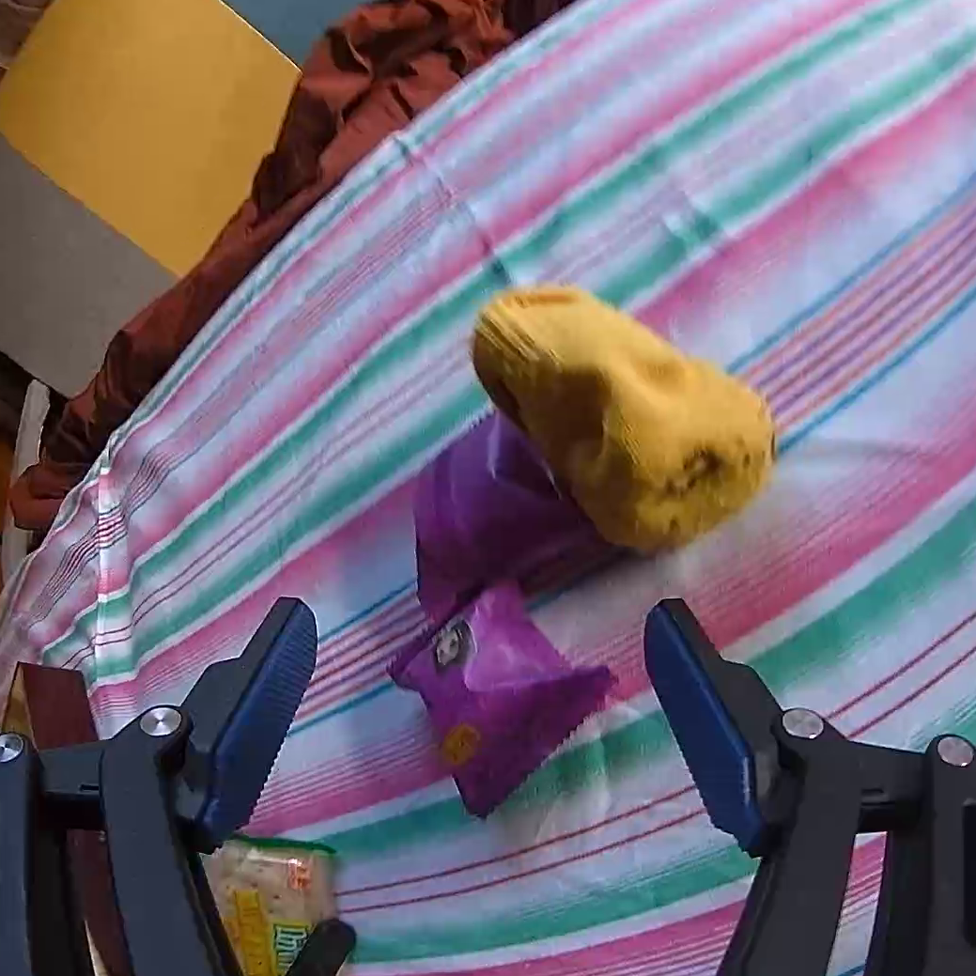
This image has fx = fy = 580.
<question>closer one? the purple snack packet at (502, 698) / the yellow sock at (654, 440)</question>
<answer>the yellow sock</answer>
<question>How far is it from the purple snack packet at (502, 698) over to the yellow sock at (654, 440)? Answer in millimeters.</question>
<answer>79 millimeters</answer>
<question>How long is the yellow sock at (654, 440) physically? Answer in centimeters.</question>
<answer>7.9 centimeters</answer>
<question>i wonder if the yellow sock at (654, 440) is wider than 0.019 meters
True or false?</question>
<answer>true</answer>
